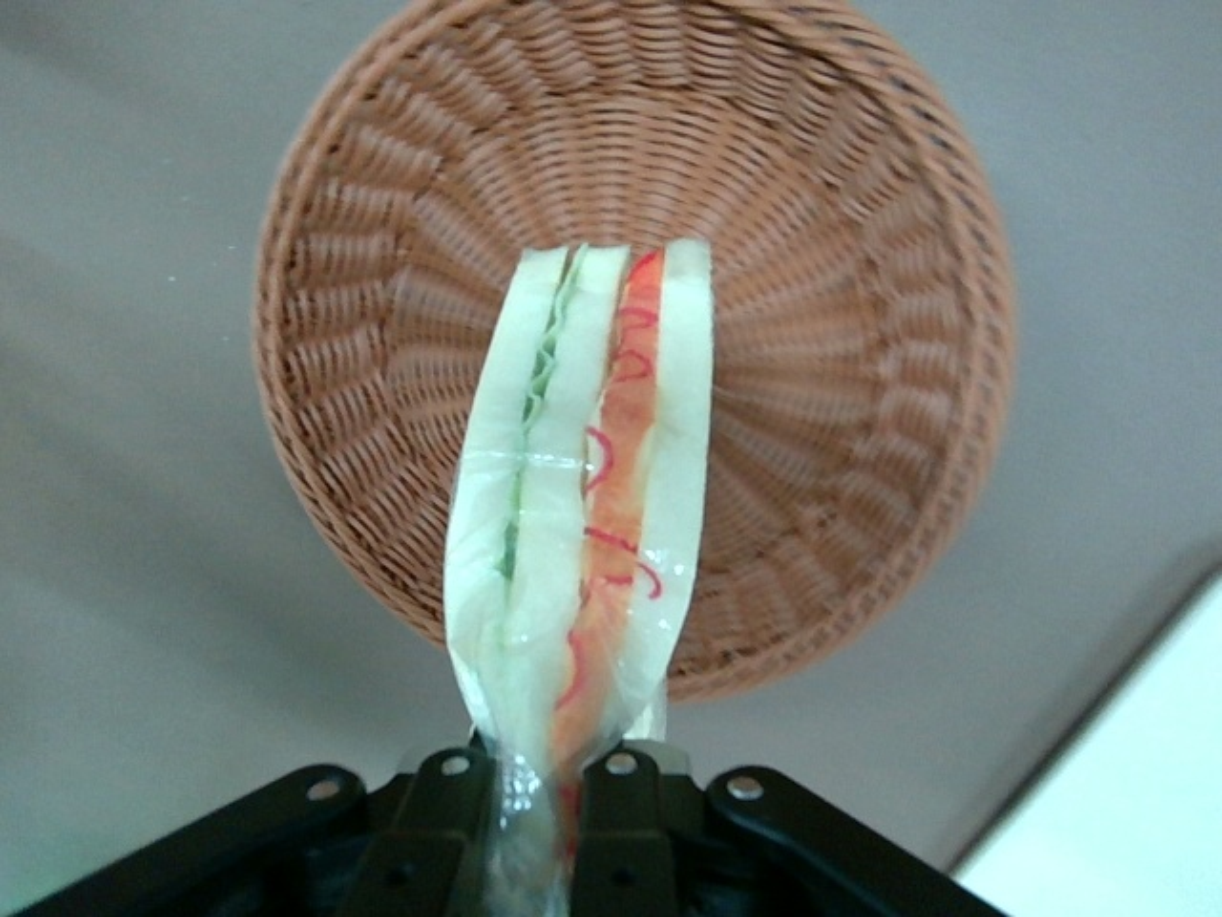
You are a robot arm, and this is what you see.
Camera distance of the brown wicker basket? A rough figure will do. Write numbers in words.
Thirty-one centimetres
